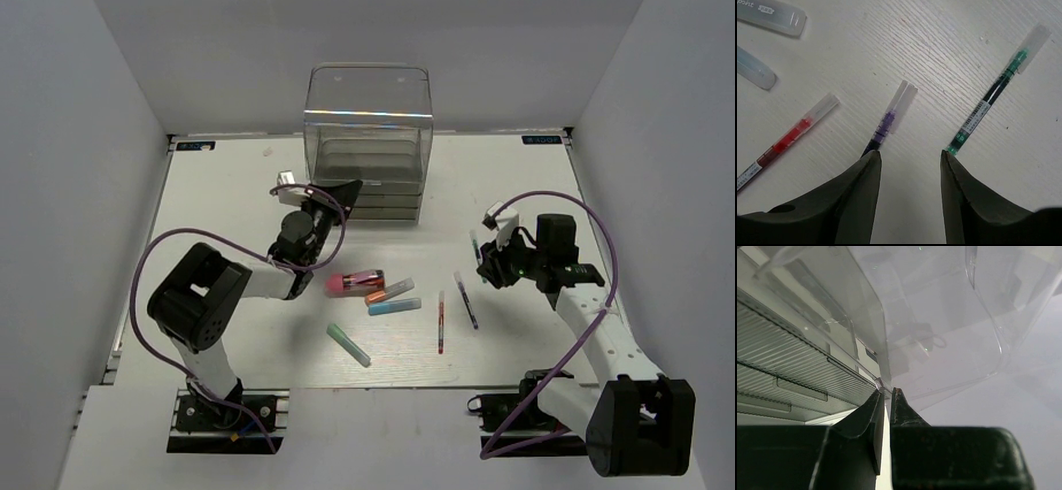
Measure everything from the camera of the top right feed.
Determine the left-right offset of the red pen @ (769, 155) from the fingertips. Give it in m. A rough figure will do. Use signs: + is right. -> -0.12
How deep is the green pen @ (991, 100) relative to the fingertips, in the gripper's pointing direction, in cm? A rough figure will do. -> 9
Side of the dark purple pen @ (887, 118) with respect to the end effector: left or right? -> left
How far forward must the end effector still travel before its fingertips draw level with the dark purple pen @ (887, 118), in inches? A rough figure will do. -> 3
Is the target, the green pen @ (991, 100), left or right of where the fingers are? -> right
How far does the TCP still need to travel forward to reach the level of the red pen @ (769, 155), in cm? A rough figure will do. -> 5
